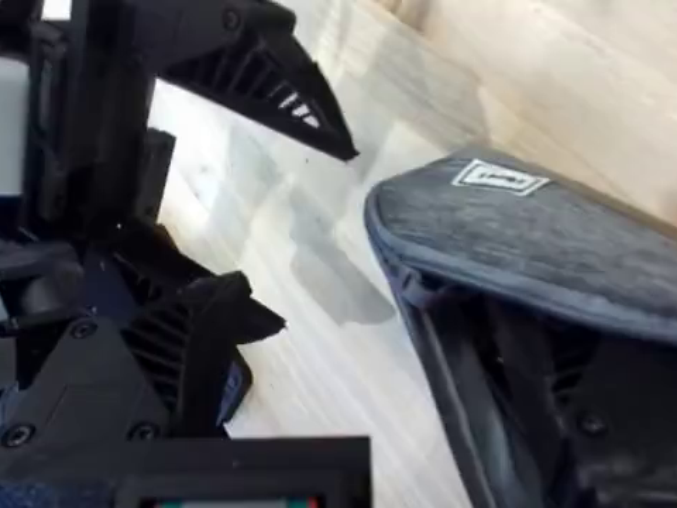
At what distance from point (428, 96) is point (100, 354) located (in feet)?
0.742

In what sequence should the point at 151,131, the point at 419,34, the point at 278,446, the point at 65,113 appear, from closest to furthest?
the point at 278,446
the point at 65,113
the point at 151,131
the point at 419,34

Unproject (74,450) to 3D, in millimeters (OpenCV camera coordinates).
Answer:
(-53, 39, 106)

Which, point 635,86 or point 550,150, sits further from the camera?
point 550,150

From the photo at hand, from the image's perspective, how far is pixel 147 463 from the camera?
100mm

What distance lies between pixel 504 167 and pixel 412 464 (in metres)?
0.188

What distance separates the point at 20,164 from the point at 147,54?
8.0cm

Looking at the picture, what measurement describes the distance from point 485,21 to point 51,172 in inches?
8.73

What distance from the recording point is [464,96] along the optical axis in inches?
10.82

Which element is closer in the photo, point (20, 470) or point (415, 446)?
point (20, 470)

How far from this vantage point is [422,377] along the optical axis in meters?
0.305

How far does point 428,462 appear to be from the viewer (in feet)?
1.004

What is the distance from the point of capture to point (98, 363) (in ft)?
0.424

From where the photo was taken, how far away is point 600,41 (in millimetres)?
225

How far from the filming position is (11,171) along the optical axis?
0.748 feet

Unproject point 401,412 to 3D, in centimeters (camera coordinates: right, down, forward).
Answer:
(3.9, 9.8, 31.8)

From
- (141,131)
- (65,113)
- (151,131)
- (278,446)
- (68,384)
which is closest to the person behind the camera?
(278,446)

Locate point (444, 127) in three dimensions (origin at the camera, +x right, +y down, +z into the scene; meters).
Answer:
(0.060, -0.071, 0.285)

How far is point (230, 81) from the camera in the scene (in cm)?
20.0

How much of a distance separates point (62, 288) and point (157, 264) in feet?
0.591

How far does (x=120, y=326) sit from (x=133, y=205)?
0.141 metres

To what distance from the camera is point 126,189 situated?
25.7cm

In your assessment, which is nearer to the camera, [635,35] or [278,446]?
[278,446]
